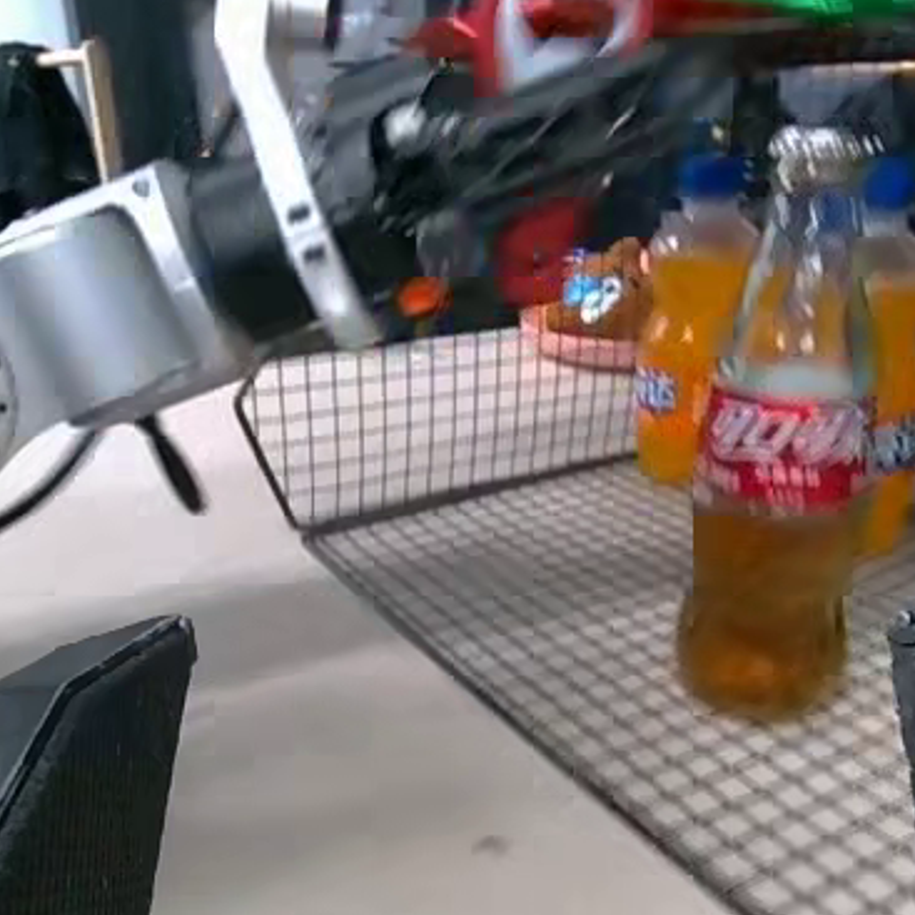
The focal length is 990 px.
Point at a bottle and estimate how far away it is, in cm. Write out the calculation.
Pixel: (784, 462)
Edges: (757, 717), (816, 129)
Size in pixels = sqrt((816 - 757)**2 + (717 - 129)**2) = 591 px
Real size ~ 17.8 cm
Distance from the camera = focal length * real size / size in pixels = 990 * 17.8 / 591 = 29.8 cm
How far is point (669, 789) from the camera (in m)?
0.295
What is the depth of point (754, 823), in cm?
28.0
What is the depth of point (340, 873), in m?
0.266
